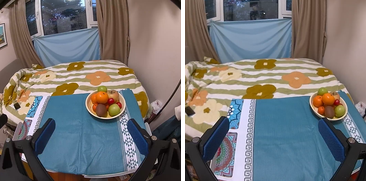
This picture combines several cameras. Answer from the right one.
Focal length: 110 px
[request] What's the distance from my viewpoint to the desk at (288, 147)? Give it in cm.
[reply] Approximately 32.7 cm
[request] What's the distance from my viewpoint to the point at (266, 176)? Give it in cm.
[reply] Approximately 23.9 cm
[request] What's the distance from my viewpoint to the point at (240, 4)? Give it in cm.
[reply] Approximately 112.2 cm
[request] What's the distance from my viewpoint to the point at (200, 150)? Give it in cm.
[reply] Approximately 5.5 cm
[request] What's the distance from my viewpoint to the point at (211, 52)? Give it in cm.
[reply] Approximately 139.1 cm
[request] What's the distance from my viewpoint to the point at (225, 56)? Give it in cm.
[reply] Approximately 153.1 cm
